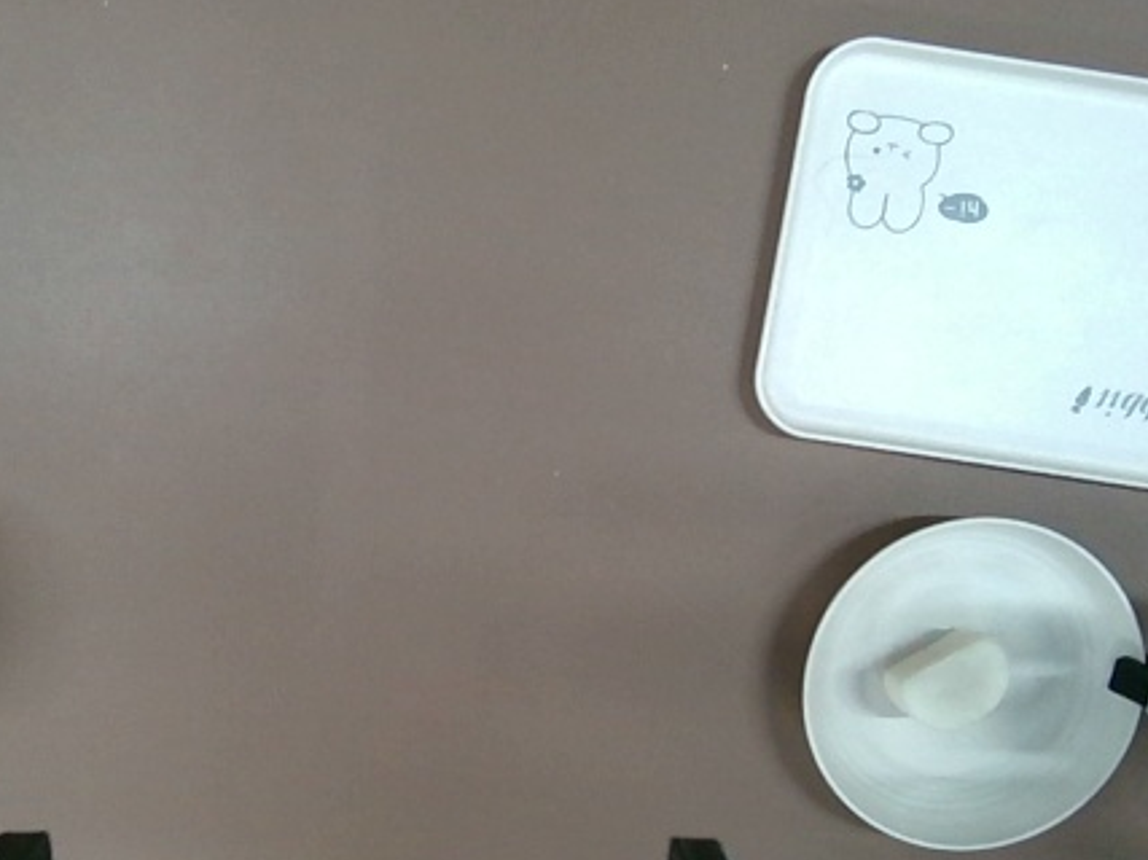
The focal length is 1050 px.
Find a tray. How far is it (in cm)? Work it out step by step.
Location: (1028, 251)
Edge pixels: (1008, 465), (1067, 69)
Size in pixels = √((1067 - 1008)² + (465 - 69)²) = 400 px
Physical size ≈ 22.0 cm
Distance = focal length × physical size / size in pixels = 1050 × 22.0 / 400 = 57.8 cm
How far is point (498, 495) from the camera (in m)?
0.603
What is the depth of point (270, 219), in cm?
58.3
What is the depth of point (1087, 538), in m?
0.609
